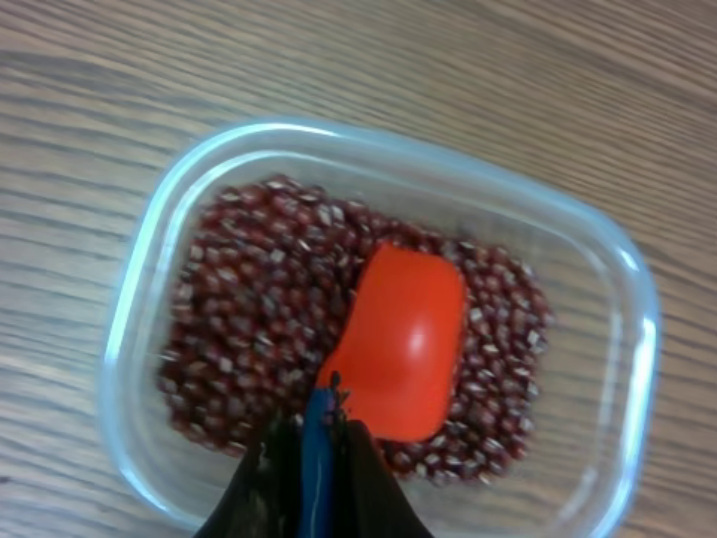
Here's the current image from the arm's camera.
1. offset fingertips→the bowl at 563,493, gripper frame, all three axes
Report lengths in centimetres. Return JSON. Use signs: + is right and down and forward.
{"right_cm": 10.6, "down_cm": 11.3, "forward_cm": 8.5}
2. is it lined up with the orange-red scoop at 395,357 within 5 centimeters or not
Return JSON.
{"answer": true}
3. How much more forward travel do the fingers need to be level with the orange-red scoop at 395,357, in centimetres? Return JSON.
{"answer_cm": 4.4}
